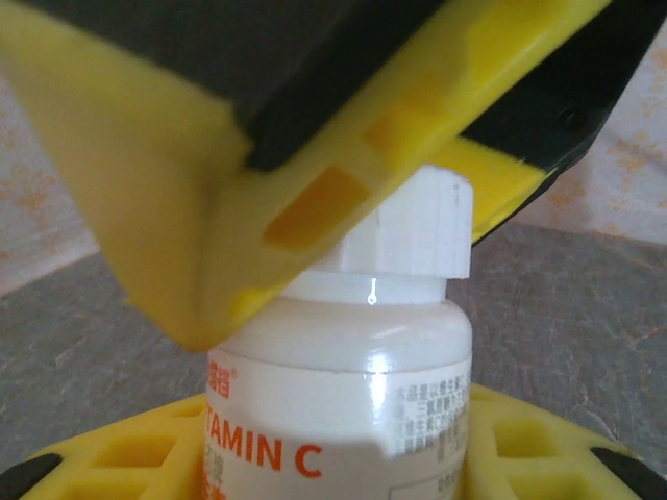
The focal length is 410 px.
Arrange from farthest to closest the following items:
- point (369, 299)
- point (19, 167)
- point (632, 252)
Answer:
point (632, 252), point (19, 167), point (369, 299)

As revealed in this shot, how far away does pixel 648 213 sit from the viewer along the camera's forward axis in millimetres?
533

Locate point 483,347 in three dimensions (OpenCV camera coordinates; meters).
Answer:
(0.131, 0.082, 0.346)

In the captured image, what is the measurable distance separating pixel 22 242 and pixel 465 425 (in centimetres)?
52.8

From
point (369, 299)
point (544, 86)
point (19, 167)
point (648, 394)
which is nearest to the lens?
point (369, 299)

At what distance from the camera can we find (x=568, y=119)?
96mm

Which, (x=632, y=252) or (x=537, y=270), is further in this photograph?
(x=632, y=252)

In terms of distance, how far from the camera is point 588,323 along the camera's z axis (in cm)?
37.1

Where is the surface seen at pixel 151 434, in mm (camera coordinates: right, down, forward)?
(-30, 31, 69)

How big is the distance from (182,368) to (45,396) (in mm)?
101

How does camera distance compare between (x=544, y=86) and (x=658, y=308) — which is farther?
(x=658, y=308)

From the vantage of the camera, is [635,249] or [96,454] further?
[635,249]

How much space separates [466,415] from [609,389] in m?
0.313

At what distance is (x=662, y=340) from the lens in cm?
34.8

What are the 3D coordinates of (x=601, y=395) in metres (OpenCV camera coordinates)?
(0.200, 0.106, 0.297)

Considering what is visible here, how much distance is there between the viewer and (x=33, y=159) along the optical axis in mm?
442

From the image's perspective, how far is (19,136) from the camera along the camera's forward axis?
0.425m

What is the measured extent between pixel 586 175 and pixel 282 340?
0.624 metres

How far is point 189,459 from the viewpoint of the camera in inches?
2.41

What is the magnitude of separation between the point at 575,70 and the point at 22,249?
21.03 inches

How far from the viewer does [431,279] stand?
0.197 ft

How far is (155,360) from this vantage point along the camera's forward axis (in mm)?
341

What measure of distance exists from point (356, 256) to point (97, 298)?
0.447 metres
